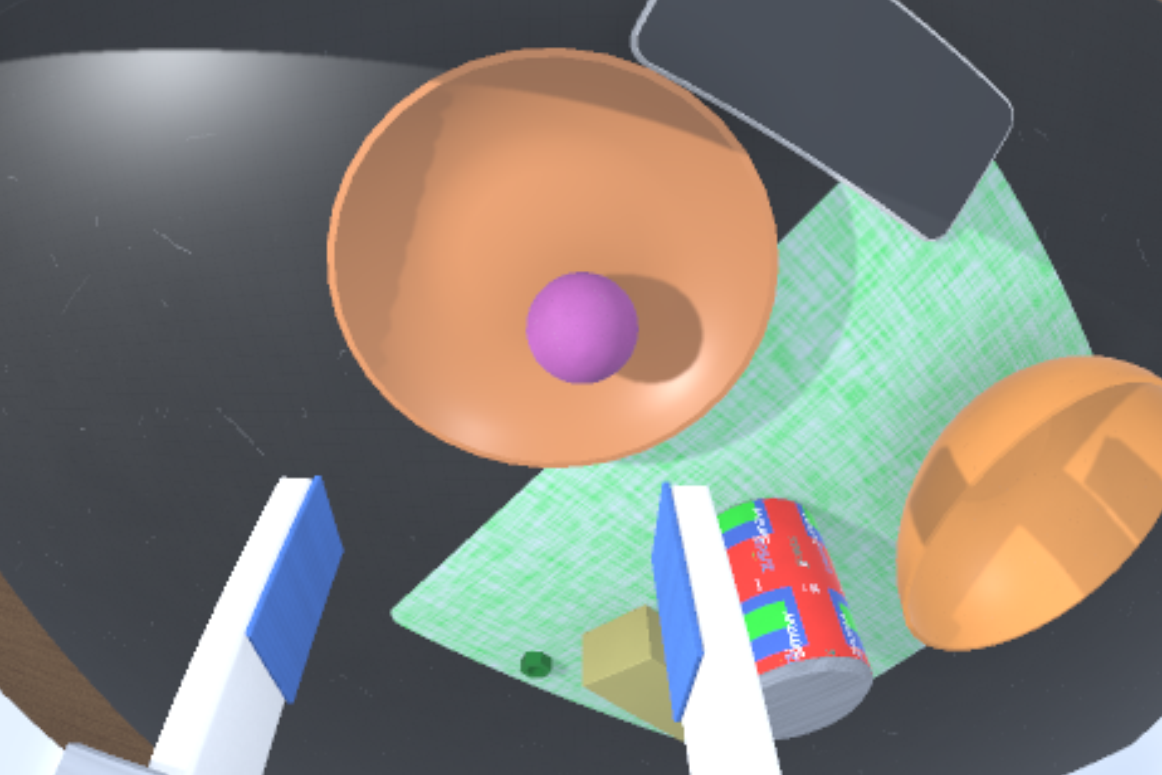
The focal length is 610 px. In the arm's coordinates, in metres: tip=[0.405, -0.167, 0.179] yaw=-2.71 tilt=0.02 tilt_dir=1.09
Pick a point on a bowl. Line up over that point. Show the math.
Bowl: at (531, 212)
Spot straight below the gripper: (533, 253)
Gap right in the image ≈ 0.000 m
Gap up in the image ≈ 0.017 m
Image right, in the arm's axes = (cos(yaw), sin(yaw)) = (cos(-2.71), sin(-2.71)) = (-0.908, -0.418)
Image up, in the arm's axes = (-sin(yaw), cos(yaw)) = (0.418, -0.908)
Move = gap right · image right + gap up · image up = 0.000 · (-0.908, -0.418) + 0.017 · (0.418, -0.908) = (0.007, -0.015) m
New position = tip + move = (0.405, -0.167) + (0.007, -0.015) = (0.412, -0.182) m
Distance to move = √(0.007² + (-0.015)²) = 0.017 m
Already lined up (within 0.02 m)? 0.017 < 0.02, so yes
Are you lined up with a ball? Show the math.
Ball: at (582, 328)
Spot straight below the gripper: (533, 253)
Gap right in the image ≈ 0.019 m
Gap up in the image ≈ -0.013 m
Image right, in the arm's axes = (cos(yaw), sin(yaw)) = (cos(-2.71), sin(-2.71)) = (-0.908, -0.418)
Image up, in the arm's axes = (-sin(yaw), cos(yaw)) = (0.418, -0.908)
Move = gap right · image right + gap up · image up = 0.019 · (-0.908, -0.418) + (-0.013) · (0.418, -0.908) = (-0.023, 0.004) m
New position = tip + move = (0.405, -0.167) + (-0.023, 0.004) = (0.382, -0.163) m
Distance to move = √((-0.023)² + 0.004²) = 0.023 m
Lined up (within 0.02 m)? 0.023 ≥ 0.02, so no
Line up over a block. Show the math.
Block: at (630, 668)
Spot straight below the gripper: (533, 253)
Gap right in the image ≈ 0.054 m
Gap up in the image ≈ -0.234 m
Image right, in the arm's axes = (cos(yaw), sin(yaw)) = (cos(-2.71), sin(-2.71)) = (-0.908, -0.418)
Image up, in the arm's axes = (-sin(yaw), cos(yaw)) = (0.418, -0.908)
Move = gap right · image right + gap up · image up = 0.054 · (-0.908, -0.418) + (-0.234) · (0.418, -0.908) = (-0.147, 0.190) m
New position = tip + move = (0.405, -0.167) + (-0.147, 0.190) = (0.258, 0.023) m
Distance to move = √((-0.147)² + 0.190²) = 0.240 m
Already lined up (within 0.02 m)? 0.240 ≥ 0.02, so no
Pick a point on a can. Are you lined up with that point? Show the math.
Can: at (793, 615)
Spot straight below the gripper: (533, 253)
Gap right in the image ≈ 0.115 m
Gap up in the image ≈ -0.131 m
Image right, in the arm's axes = (cos(yaw), sin(yaw)) = (cos(-2.71), sin(-2.71)) = (-0.908, -0.418)
Image up, in the arm's axes = (-sin(yaw), cos(yaw)) = (0.418, -0.908)
Move = gap right · image right + gap up · image up = 0.115 · (-0.908, -0.418) + (-0.131) · (0.418, -0.908) = (-0.159, 0.071) m
New position = tip + move = (0.405, -0.167) + (-0.159, 0.071) = (0.246, -0.096) m
Distance to move = √((-0.159)² + 0.071²) = 0.174 m
Lined up (within 0.02 m)? 0.174 ≥ 0.02, so no
